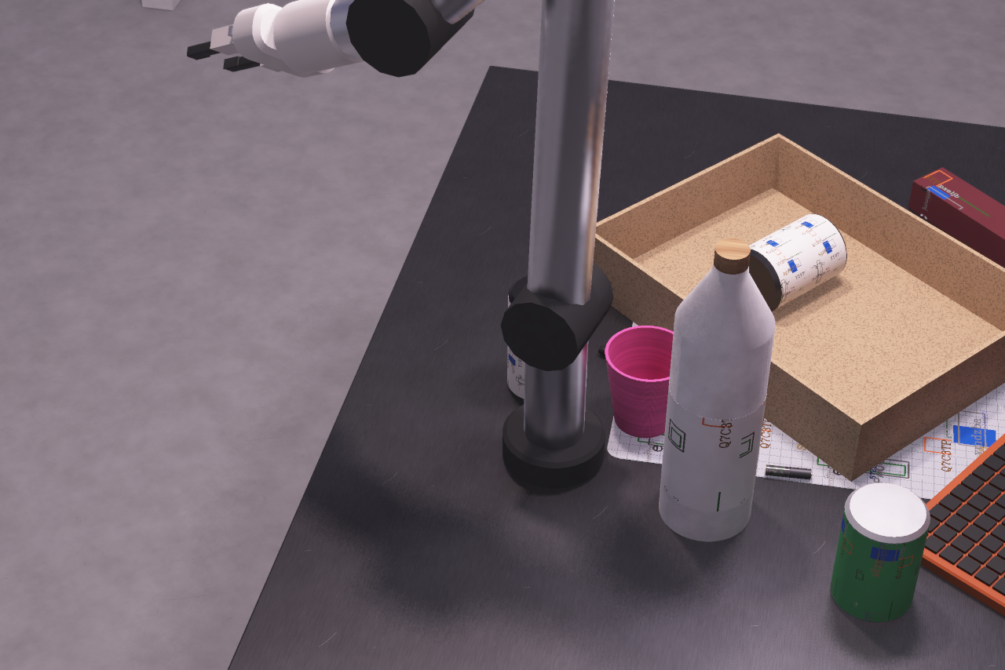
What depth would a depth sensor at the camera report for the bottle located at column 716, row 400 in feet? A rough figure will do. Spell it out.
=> five feet
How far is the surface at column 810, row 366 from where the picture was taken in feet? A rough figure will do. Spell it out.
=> six feet
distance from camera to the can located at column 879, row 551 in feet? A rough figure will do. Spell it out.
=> five feet
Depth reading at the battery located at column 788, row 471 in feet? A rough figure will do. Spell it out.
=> six feet
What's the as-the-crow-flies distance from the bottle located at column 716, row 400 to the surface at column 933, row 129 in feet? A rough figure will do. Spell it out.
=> three feet
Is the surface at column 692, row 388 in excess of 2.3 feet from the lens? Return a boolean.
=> true
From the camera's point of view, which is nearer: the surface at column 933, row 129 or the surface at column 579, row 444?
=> the surface at column 579, row 444
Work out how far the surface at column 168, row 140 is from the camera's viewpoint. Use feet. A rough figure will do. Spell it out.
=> twelve feet
